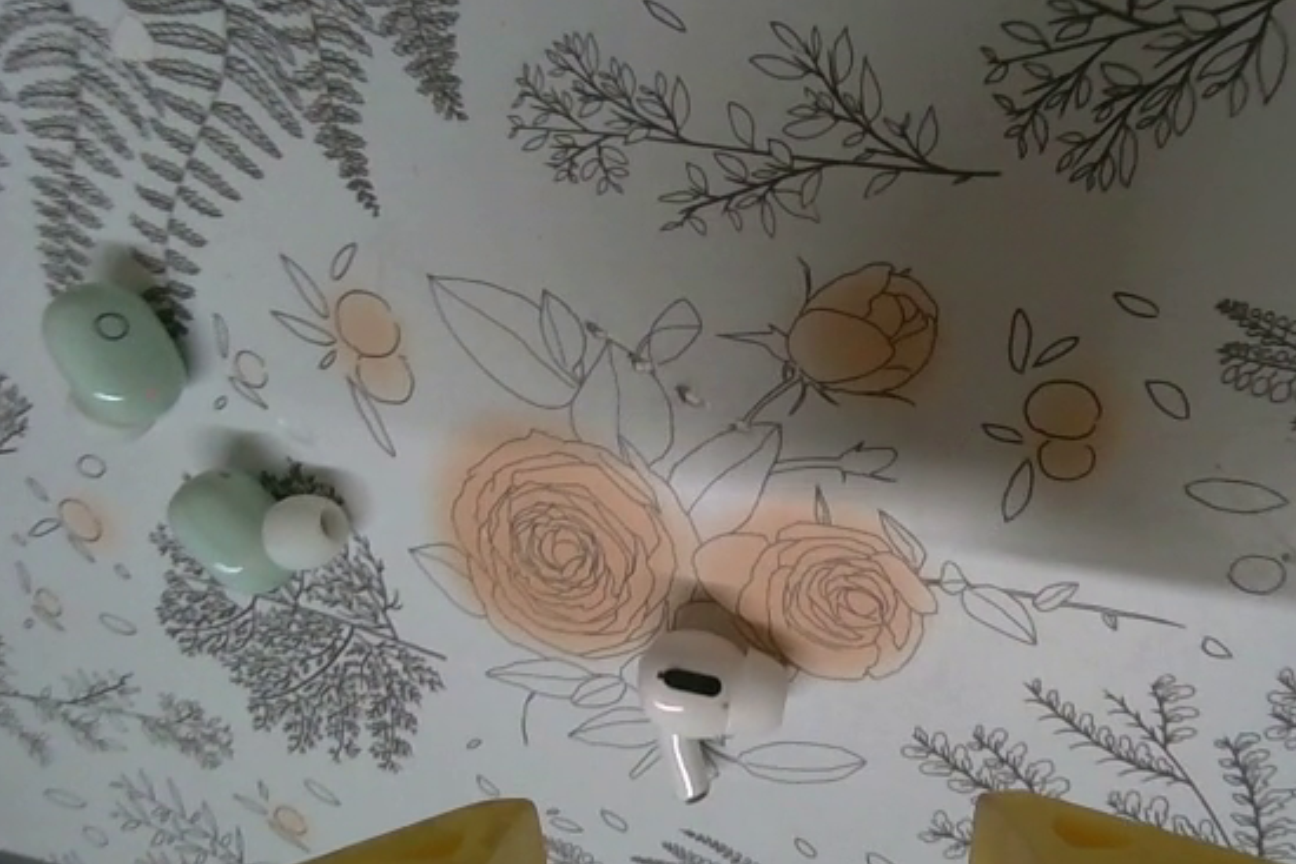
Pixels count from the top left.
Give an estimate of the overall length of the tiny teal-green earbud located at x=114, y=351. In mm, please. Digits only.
22
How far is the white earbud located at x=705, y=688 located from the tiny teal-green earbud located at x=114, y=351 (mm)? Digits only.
101
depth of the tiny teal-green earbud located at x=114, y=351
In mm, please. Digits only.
135
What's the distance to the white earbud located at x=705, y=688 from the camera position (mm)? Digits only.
129
